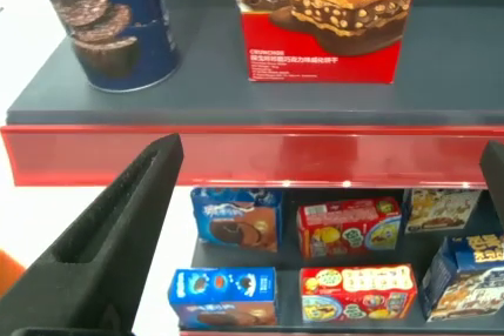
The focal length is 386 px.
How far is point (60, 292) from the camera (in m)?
0.072
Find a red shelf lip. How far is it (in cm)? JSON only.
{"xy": [395, 157], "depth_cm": 24.6}
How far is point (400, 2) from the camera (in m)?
0.219
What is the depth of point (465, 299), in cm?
50.6
